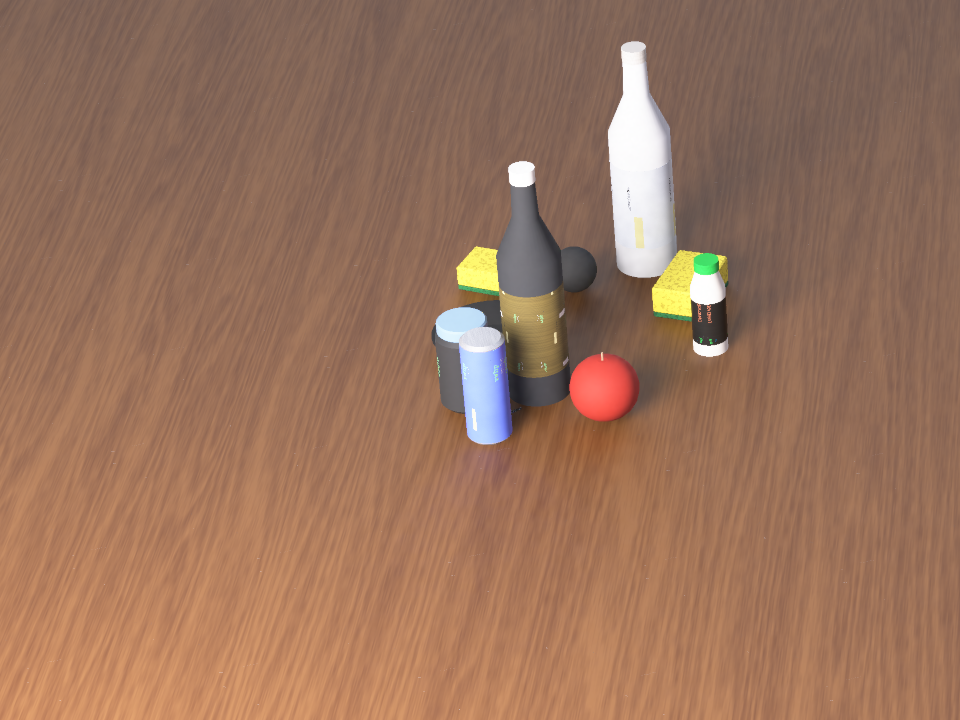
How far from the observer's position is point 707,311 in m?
4.838

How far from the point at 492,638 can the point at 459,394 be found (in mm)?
458

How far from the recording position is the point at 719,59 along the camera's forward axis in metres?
5.526

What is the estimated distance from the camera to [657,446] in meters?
4.710

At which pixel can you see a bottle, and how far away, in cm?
(708, 307), 483.5 cm

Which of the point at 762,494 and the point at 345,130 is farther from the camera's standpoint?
the point at 345,130

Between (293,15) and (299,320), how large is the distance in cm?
84.6

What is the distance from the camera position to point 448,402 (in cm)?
479.8

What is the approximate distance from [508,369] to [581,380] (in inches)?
4.43

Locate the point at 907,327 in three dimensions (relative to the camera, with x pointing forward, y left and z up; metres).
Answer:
(4.893, -0.514, 0.039)

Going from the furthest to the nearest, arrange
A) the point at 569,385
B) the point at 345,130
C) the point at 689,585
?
the point at 345,130 > the point at 569,385 > the point at 689,585

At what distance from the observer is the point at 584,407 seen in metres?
4.734

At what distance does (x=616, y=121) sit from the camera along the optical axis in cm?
495.8

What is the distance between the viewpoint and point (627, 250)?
503.1cm

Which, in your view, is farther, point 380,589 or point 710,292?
point 710,292

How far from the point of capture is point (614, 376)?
4.721 metres

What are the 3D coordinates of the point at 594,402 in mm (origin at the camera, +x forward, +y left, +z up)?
(4722, -133, -49)

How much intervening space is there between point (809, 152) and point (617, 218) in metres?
0.381
